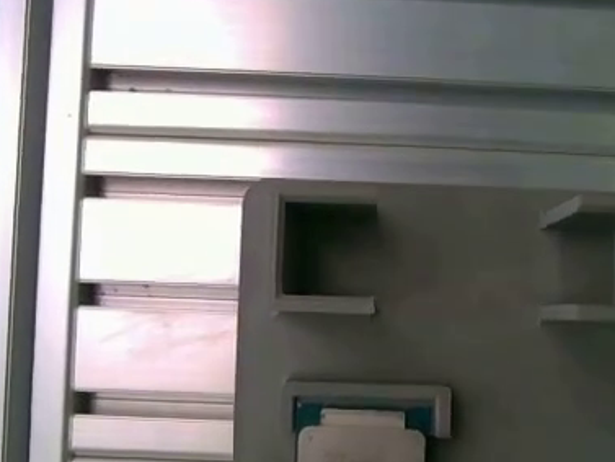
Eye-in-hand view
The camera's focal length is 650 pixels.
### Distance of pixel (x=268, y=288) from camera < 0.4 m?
Yes.

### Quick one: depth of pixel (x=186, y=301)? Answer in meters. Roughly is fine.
The camera is 0.24 m from pixel (x=186, y=301).

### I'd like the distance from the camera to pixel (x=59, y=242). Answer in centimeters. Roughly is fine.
About 25 cm.

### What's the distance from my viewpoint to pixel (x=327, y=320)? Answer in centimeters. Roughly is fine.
Pixel (x=327, y=320) sits about 23 cm away.

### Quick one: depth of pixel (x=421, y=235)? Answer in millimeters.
About 232 mm.

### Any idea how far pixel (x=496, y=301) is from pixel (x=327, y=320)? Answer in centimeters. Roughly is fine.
roughly 6 cm

